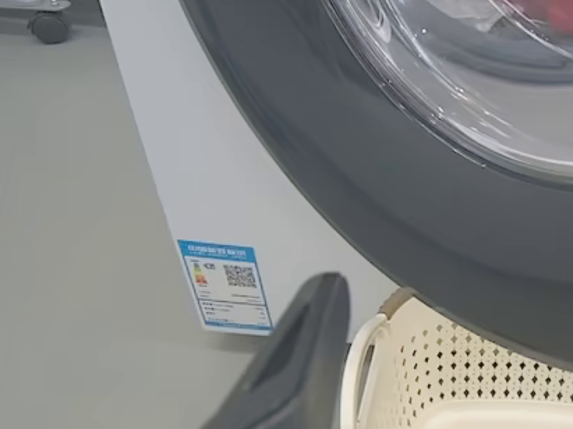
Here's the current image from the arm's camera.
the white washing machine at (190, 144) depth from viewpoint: 21.0 in
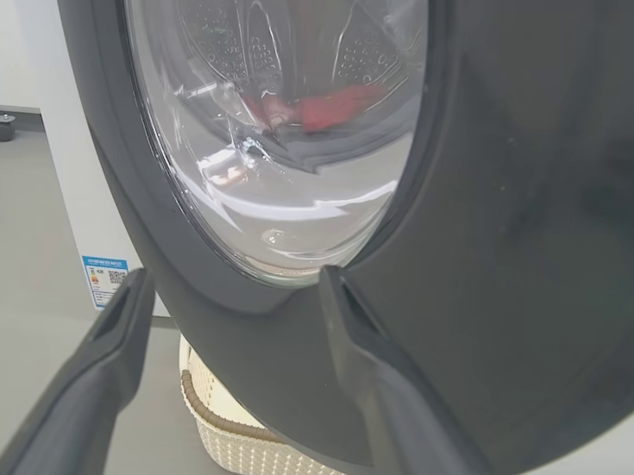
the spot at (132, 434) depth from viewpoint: 17.9 in
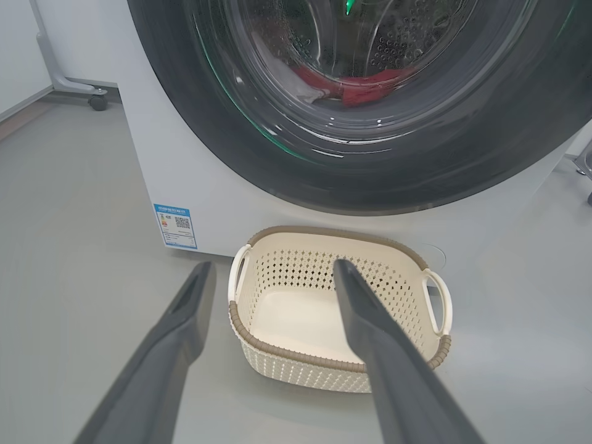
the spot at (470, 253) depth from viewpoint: 20.0 in
